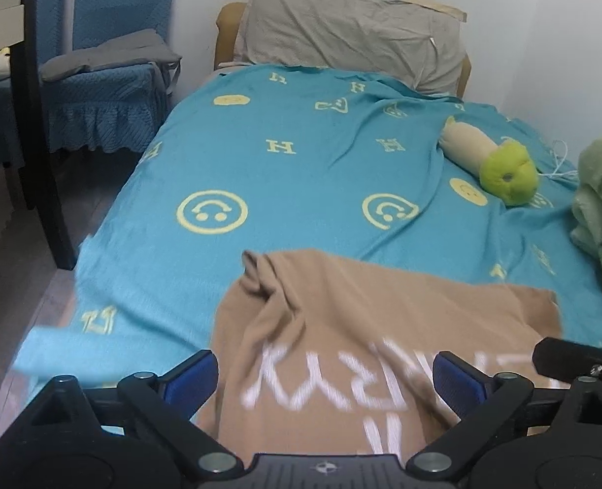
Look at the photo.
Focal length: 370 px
Input: If I'm looking through this camera, how far away is pixel (x=409, y=165)? Tell me briefly.
Output: Relative to the camera, pixel (x=409, y=165) sits at a depth of 54.1 cm.
Input: dist pixel (x=590, y=41) to pixel (x=409, y=165)? Tell me briefly.
Output: Measured point to point, pixel (x=590, y=41) and pixel (x=409, y=165) are 94.8 cm apart.
Input: Camera-to-pixel (x=357, y=23) range? Tell me briefly.
Output: From the lens, pixel (x=357, y=23) is about 89.3 cm away.
Input: Which is nearer to the camera, would you say: pixel (x=590, y=41) or pixel (x=34, y=100)? Tell me briefly.
Output: Between pixel (x=590, y=41) and pixel (x=34, y=100), the one more in the foreground is pixel (x=34, y=100).
